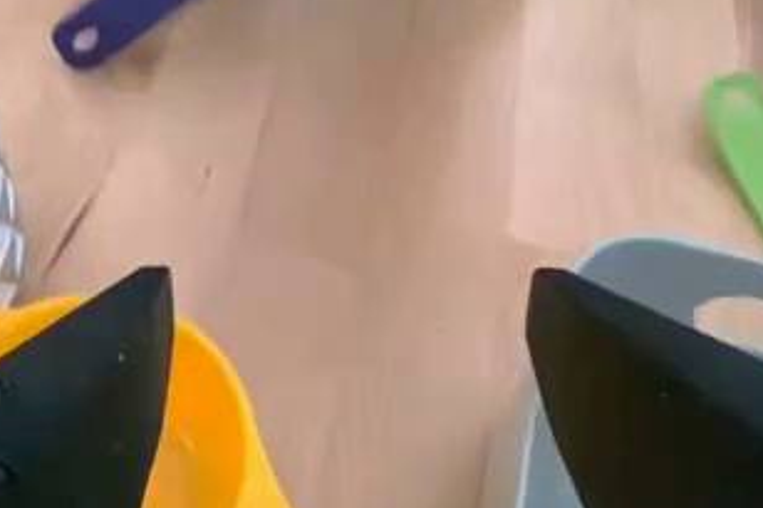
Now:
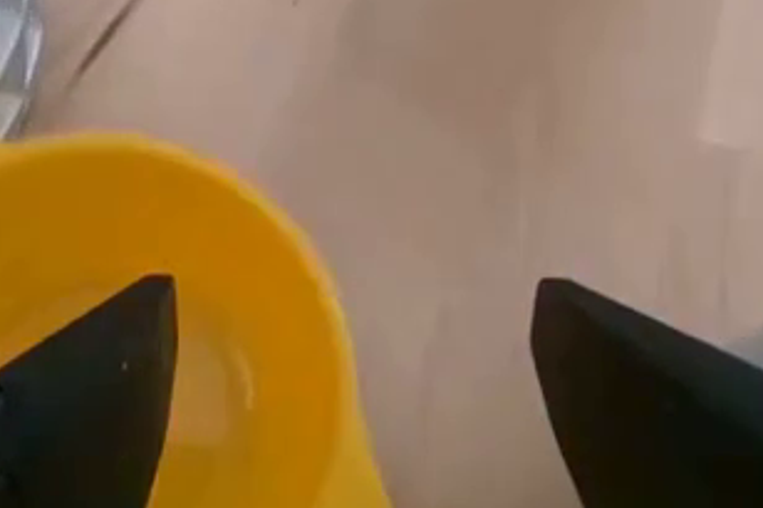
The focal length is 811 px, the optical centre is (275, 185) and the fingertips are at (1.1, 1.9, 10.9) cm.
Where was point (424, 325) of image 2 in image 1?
[322, 410]
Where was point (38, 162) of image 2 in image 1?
[35, 316]
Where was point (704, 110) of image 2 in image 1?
[511, 215]
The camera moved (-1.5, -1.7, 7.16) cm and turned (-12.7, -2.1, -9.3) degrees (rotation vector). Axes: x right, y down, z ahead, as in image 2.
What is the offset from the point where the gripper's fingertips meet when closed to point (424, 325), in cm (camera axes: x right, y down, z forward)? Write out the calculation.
Match in image 1: (322, 410)
Lens distortion: small
With the camera's turn undone = (322, 410) rotated by (12.7, 2.1, 9.3) degrees = (328, 233)
Disparity in x = 328 - 424 = -96 px
Pixels from centre = 328 - 275 = 53 px
Depth = (focal length · move right - pixels from centre · move ahead) / disparity = (811 · (-1.5) - 53 · 7.16) / (-96) = (-1216.5 - 379.48) / (-96) = -1595.98 / (-96) = 16.6 cm
Right of the camera = (x - centre x) · depth / focal length = (424 - 275) · 16.6 / 811 = 3.0 cm
Down from the camera = (y - centre y) · depth / focal length = (325 - 185) · 16.6 / 811 = 2.9 cm
Offset = (right, down, depth) - fingertips = (3.0, 2.9, 16.6) - (1.1, 1.9, 10.9) = (1.9, 1.0, 5.7) cm
Would the fingertips close on that exact spot? no
